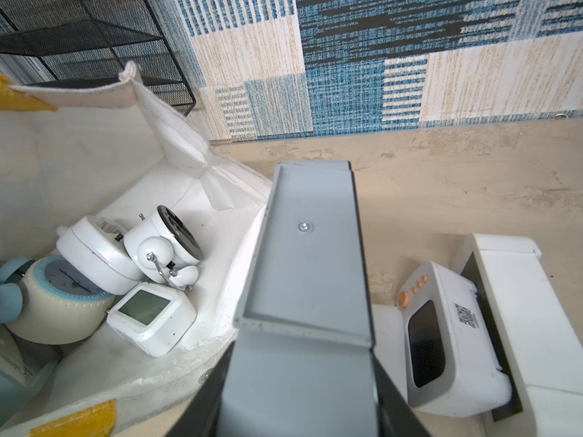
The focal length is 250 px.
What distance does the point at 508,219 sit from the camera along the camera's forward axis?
0.296m

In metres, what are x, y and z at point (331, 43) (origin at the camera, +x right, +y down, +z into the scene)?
(0.071, -0.287, 0.433)

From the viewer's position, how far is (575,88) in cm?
38.9

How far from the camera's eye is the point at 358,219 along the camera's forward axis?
10.7 centimetres

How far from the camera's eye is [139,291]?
0.282m

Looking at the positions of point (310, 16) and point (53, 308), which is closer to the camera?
point (53, 308)

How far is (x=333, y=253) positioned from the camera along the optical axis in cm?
9.4

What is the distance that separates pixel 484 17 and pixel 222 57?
44.4cm

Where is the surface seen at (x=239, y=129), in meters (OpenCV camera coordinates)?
(-0.120, -0.192, 0.584)

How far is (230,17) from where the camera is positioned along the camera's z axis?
0.442m

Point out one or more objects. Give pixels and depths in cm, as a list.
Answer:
- white twin-bell clock (166, 243): 27.7 cm
- grey-blue square alarm clock (308, 246): 9.6 cm

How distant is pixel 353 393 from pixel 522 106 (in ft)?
1.889

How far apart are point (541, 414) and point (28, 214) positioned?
0.434 m

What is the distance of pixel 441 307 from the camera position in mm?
184

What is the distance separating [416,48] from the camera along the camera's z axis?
0.411m

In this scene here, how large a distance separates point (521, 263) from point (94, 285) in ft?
1.335

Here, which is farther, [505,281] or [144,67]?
[144,67]

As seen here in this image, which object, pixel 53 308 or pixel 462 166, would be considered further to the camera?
pixel 462 166
